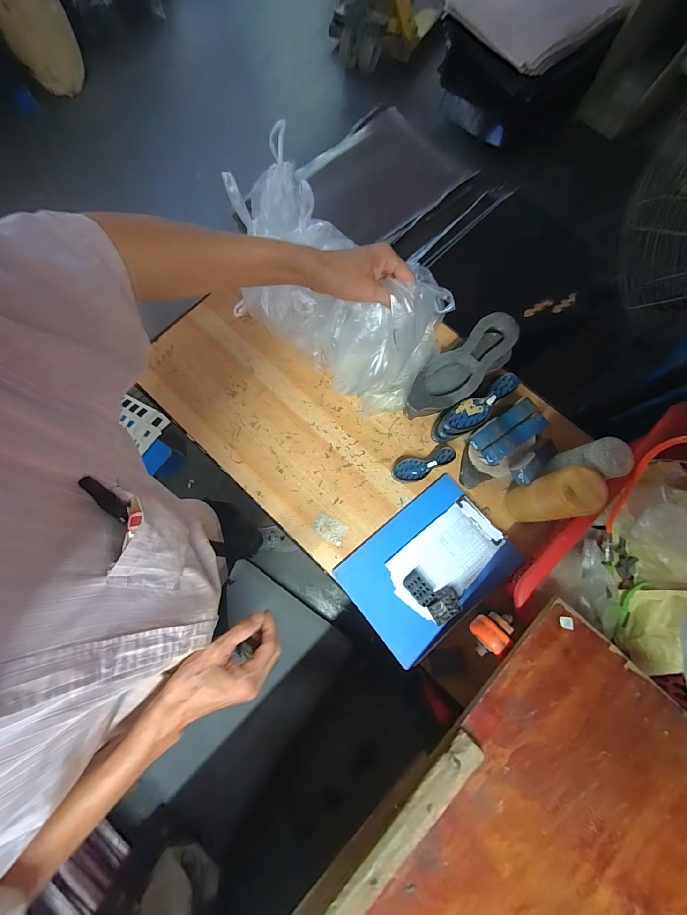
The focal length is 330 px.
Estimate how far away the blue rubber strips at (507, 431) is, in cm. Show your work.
Edge pixels: (470, 459), (536, 409)
Actual size: about 16.1 cm
Size in pixels = sqrt((536 - 470)^2 + (459 - 409)^2) = 83 px
Depth = focal length * actual size / size in pixels = 330 * 16.1 / 83 = 64.0 cm
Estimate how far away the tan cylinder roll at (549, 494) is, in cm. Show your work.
Edge pixels: (504, 501), (608, 488)
Actual size: about 18.7 cm
Size in pixels = sqrt((608 - 504)^2 + (501 - 488)^2) = 105 px
Depth = focal length * actual size / size in pixels = 330 * 18.7 / 105 = 58.8 cm
